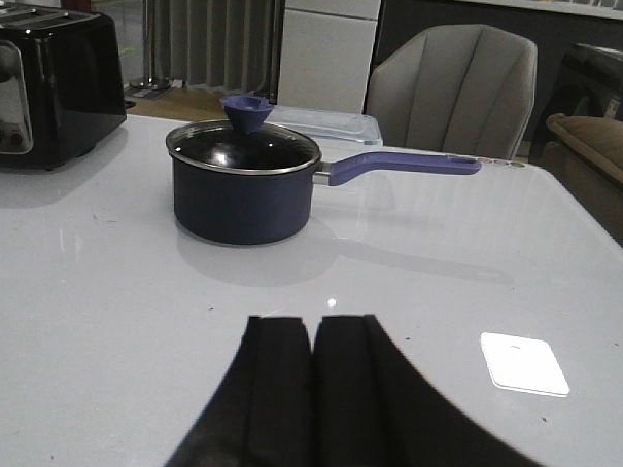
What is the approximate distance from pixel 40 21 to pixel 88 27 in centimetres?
5.9

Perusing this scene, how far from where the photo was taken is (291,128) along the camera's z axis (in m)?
0.691

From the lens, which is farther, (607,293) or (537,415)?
(607,293)

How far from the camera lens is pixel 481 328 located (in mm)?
471

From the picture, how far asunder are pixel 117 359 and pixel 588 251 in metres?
0.551

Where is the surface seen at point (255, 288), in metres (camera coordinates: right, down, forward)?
(-0.053, 0.052, 0.485)

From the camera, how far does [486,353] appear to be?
442mm

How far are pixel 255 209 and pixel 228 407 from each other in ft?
1.463

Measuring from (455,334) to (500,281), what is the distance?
4.80 inches

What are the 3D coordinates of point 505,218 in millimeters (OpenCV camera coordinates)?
(262, -20, 694)

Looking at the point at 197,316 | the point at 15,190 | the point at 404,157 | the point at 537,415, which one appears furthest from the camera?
the point at 15,190

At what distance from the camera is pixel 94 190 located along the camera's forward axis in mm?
627

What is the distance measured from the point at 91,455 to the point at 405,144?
1482mm

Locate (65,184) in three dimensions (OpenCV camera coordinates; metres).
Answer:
(-0.308, -0.061, 0.632)

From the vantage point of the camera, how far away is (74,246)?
1.685 ft

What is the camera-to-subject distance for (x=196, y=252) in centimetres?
53.0

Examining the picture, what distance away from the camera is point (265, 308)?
0.459 meters

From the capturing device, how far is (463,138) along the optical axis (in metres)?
1.568

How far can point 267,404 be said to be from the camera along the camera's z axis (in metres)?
0.087

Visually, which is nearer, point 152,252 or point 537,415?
point 537,415

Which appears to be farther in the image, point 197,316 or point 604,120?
point 604,120

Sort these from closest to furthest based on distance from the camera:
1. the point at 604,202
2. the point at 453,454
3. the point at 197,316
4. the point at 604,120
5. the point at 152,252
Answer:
the point at 453,454 → the point at 197,316 → the point at 152,252 → the point at 604,202 → the point at 604,120

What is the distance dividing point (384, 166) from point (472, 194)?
248 millimetres
